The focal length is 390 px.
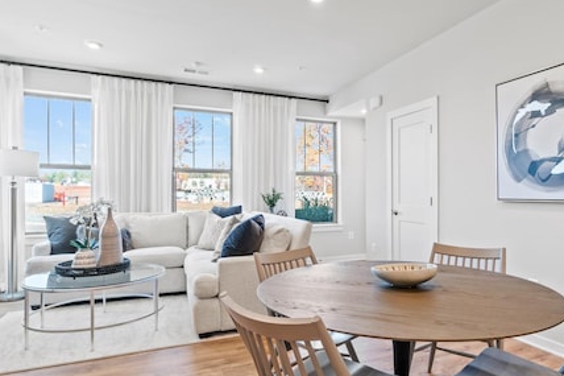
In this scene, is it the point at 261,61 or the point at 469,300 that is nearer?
the point at 469,300

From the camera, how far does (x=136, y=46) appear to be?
4329 millimetres

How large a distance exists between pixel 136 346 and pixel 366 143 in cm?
340

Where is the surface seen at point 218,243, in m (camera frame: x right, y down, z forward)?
(-0.64, 0.58, 4.19)

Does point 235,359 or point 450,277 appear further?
point 235,359

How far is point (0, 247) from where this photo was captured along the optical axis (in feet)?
15.8

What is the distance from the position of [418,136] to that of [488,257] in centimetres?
216

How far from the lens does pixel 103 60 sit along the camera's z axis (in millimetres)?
4790

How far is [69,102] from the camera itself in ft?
17.6

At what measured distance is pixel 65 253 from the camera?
4.39 meters

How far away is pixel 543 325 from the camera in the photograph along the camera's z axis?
3.31ft

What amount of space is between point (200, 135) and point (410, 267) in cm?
462

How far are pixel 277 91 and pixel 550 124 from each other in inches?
163

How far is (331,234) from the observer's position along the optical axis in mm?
6183

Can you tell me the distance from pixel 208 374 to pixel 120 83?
13.2 feet

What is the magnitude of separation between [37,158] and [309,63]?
3119 mm

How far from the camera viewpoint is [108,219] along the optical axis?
333 centimetres

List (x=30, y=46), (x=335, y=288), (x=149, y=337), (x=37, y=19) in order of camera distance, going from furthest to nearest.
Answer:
(x=30, y=46)
(x=37, y=19)
(x=149, y=337)
(x=335, y=288)

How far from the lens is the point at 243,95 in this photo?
5.79 meters

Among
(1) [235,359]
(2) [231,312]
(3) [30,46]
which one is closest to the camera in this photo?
(2) [231,312]

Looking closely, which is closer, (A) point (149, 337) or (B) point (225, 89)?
(A) point (149, 337)

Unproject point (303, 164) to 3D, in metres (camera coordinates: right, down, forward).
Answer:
(0.38, -0.37, 6.28)

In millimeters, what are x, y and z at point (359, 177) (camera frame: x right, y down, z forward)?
(1318, -172, 6452)
